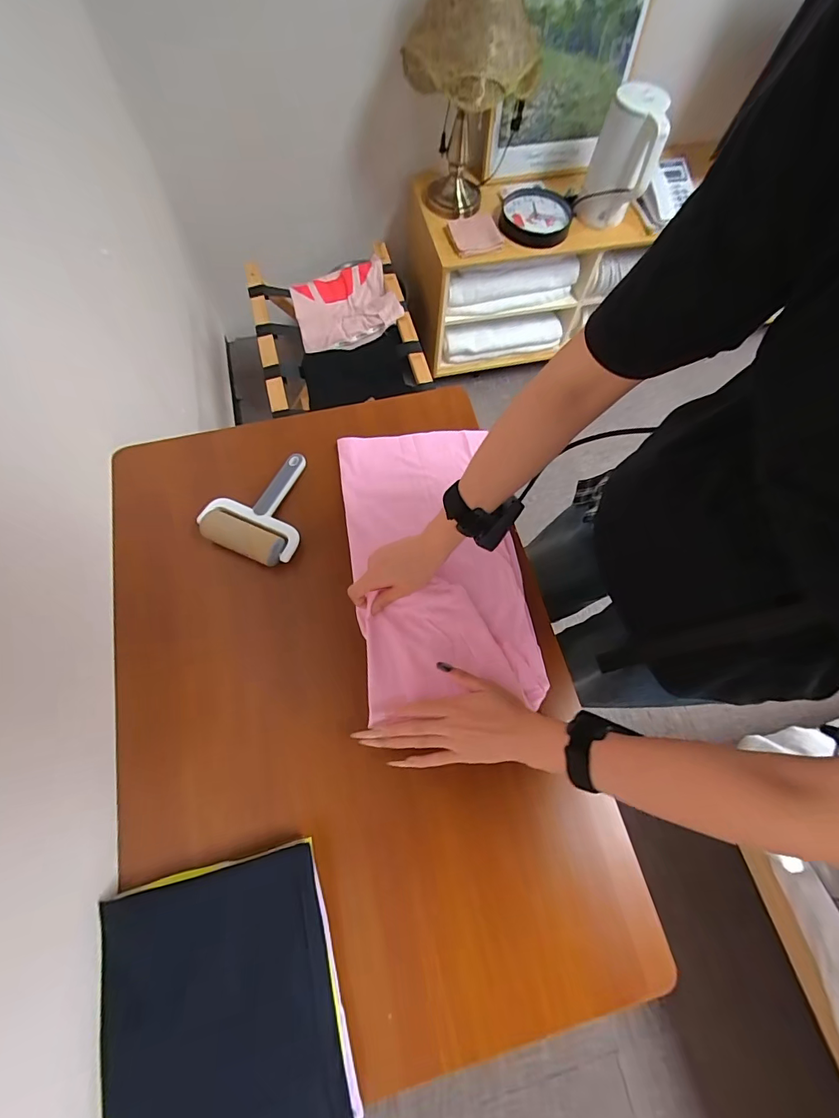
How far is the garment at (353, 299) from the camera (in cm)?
117.7
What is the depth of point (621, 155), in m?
1.075
